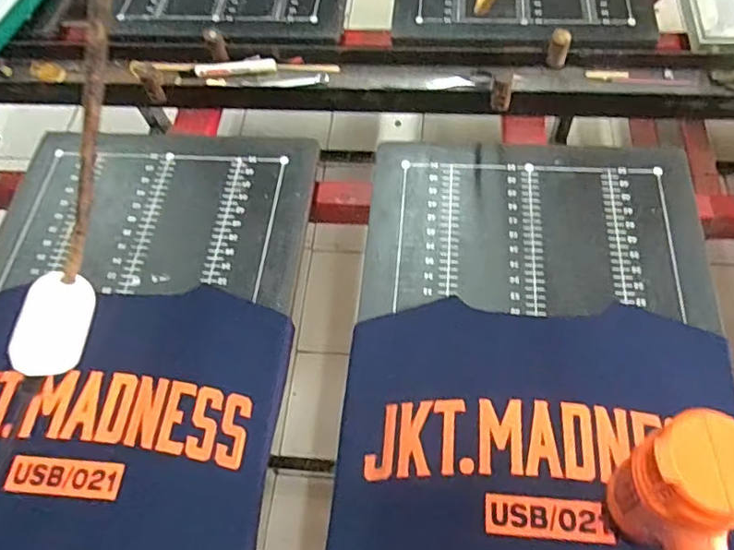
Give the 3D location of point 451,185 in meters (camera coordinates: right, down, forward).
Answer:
(0.112, -0.118, 0.715)

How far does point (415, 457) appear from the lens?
1.883 ft

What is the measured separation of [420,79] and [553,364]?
1.461 ft

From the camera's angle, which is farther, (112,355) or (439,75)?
(439,75)

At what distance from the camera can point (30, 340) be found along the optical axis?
375 millimetres

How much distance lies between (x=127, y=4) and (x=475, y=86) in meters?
0.61

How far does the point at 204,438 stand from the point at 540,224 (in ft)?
1.49

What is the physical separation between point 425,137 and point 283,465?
3.201 ft

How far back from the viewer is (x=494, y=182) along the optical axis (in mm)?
707

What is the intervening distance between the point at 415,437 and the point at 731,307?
1.33 metres

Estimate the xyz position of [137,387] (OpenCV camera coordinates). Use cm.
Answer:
(-25.3, 12.3, 64.1)

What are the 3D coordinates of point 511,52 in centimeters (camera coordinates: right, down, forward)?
(21.3, -32.8, 79.3)

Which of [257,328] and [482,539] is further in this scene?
[257,328]

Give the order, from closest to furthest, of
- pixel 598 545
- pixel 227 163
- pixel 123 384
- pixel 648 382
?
pixel 598 545, pixel 648 382, pixel 123 384, pixel 227 163

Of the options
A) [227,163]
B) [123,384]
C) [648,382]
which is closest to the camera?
[648,382]

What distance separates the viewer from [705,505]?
1.030ft

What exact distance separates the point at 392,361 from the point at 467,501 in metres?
0.16

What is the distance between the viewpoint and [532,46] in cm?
79.3

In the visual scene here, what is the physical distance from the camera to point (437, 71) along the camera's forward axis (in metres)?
0.80

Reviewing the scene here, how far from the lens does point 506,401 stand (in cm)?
58.6

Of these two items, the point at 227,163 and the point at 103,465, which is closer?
the point at 103,465

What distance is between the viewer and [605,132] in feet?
2.45

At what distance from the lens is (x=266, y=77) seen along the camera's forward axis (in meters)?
0.81
